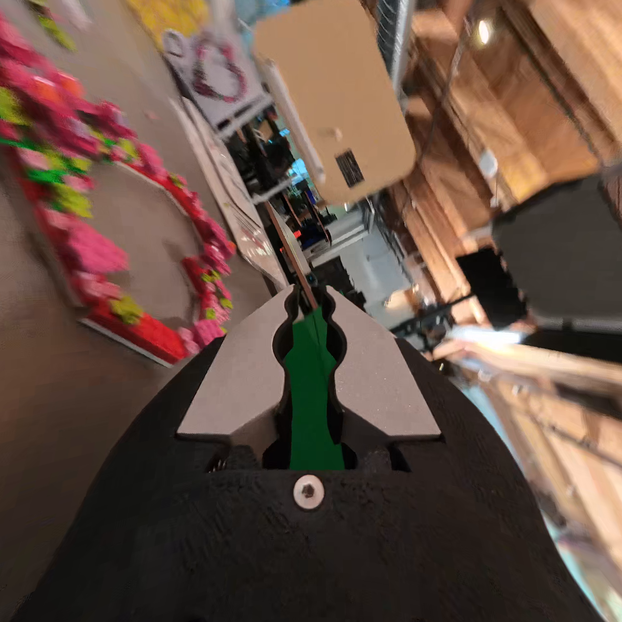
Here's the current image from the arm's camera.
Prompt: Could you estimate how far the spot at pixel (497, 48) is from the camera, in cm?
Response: ~279.1 centimetres.

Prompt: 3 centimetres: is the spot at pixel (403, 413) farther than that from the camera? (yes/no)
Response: Yes.

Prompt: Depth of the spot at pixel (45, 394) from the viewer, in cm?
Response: ~9.1 centimetres.

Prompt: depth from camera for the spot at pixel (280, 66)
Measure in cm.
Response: ~47.6 centimetres.

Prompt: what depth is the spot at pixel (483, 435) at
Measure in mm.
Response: ~64 millimetres.

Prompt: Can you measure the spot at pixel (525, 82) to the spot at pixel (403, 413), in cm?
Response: ~414.3 centimetres.

